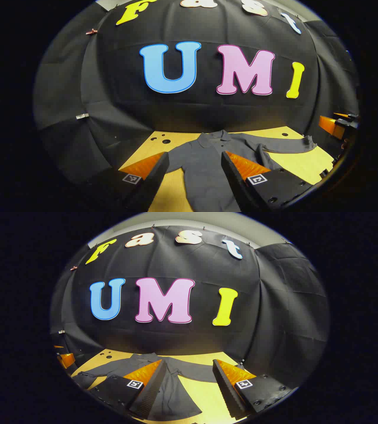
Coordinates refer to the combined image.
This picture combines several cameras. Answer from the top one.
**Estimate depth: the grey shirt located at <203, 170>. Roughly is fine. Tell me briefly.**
It's 0.36 metres away.

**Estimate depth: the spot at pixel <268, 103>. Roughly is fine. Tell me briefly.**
It's 0.55 metres away.

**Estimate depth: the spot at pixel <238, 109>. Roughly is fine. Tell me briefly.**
It's 0.60 metres away.

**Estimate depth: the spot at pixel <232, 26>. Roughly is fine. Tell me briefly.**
It's 0.38 metres away.

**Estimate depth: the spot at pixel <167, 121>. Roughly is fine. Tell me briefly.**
It's 0.71 metres away.

